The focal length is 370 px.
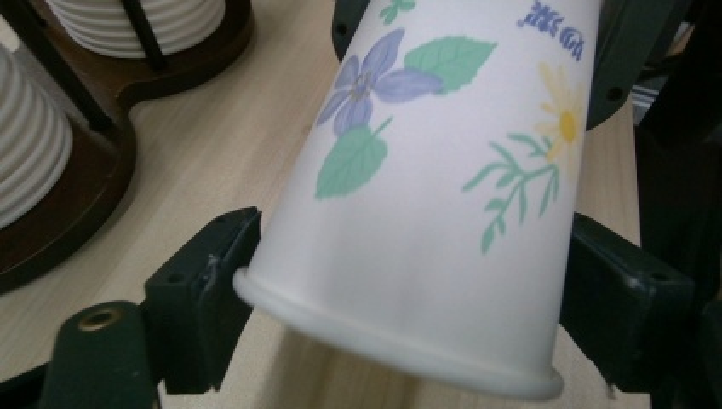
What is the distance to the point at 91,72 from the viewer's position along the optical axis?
0.160 metres

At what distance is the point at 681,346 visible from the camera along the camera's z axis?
0.058 m

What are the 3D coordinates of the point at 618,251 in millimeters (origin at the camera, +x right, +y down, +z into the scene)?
(46, 8, 65)

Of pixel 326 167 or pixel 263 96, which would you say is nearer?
pixel 326 167

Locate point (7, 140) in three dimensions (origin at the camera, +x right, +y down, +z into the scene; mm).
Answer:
(-109, -20, 113)

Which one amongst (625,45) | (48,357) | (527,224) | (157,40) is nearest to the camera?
(527,224)

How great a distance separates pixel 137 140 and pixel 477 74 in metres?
0.154

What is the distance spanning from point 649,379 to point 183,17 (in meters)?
0.195

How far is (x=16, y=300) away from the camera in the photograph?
0.405ft

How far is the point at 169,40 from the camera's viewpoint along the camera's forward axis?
0.162 m

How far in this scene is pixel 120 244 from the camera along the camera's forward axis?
0.136m

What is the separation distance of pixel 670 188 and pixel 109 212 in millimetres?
317

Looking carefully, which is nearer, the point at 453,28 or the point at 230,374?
the point at 453,28

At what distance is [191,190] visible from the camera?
0.150 metres

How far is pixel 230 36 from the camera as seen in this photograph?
180 mm

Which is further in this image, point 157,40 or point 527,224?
point 157,40

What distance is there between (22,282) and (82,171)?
4.2 cm

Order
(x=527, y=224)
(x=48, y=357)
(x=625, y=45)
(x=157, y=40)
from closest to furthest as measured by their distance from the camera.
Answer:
(x=527, y=224)
(x=625, y=45)
(x=48, y=357)
(x=157, y=40)

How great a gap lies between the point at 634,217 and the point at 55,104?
0.242 meters

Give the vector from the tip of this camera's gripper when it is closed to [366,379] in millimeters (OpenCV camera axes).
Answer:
(-8, 50, 8)

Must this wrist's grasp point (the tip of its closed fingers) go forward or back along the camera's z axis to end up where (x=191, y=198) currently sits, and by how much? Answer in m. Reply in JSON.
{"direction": "forward", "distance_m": 0.034}

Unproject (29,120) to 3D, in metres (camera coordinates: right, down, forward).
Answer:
(-0.108, -0.028, 0.120)

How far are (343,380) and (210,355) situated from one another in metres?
0.065

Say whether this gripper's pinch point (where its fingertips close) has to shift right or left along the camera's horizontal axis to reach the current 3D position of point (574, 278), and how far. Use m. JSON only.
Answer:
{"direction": "right", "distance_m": 0.033}

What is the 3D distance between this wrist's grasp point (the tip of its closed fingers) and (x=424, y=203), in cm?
6.5

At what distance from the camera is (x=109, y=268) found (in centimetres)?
13.1

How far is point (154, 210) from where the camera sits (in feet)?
0.472
